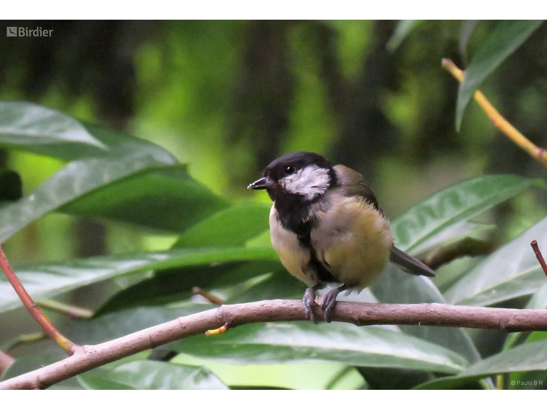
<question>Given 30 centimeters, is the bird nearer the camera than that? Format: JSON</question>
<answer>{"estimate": false}</answer>
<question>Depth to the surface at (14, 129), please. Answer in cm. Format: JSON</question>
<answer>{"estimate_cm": 46.7}</answer>
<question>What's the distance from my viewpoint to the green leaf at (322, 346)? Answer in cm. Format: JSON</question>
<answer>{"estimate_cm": 40.1}</answer>
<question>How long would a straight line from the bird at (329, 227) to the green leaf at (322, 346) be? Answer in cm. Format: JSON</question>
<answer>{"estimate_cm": 5.7}</answer>
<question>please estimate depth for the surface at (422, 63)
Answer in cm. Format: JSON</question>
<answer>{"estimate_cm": 54.0}</answer>
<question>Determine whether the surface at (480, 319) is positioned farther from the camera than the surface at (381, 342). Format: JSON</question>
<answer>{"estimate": false}</answer>
